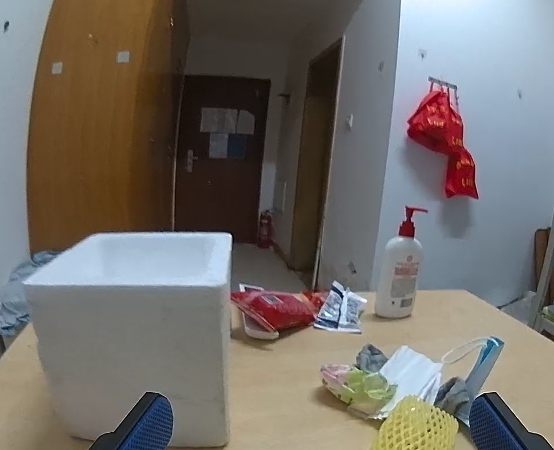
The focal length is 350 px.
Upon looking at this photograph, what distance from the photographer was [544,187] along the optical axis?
2.02 m

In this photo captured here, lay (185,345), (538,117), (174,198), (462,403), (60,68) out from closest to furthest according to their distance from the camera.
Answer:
(185,345), (462,403), (60,68), (538,117), (174,198)

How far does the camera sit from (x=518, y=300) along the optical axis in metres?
2.07

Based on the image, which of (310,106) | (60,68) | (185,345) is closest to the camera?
(185,345)

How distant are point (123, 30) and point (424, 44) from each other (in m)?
1.56

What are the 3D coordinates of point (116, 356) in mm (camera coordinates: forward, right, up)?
(244, -130, -97)

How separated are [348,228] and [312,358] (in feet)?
5.90

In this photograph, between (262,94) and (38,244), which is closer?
(38,244)

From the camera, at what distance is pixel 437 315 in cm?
61.0

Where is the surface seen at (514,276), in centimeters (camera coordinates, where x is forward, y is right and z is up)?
(209.3, 168.4, -30.3)

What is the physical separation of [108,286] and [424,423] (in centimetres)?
28.5

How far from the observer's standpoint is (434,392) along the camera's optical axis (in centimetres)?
32.6

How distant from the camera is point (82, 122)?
1.50 metres

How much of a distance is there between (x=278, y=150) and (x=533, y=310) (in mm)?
3322

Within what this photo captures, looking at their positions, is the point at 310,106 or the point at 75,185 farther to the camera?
the point at 310,106

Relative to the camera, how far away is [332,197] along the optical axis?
8.073ft

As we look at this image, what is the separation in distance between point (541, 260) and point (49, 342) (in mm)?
2770

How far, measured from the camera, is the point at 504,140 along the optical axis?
1.88 m

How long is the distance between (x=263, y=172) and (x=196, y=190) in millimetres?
835

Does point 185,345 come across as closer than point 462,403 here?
Yes

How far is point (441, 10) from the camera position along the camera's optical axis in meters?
1.64

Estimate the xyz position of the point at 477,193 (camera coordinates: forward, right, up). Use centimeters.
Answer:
(182.6, 115.2, 22.9)

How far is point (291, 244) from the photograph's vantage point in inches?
132.54
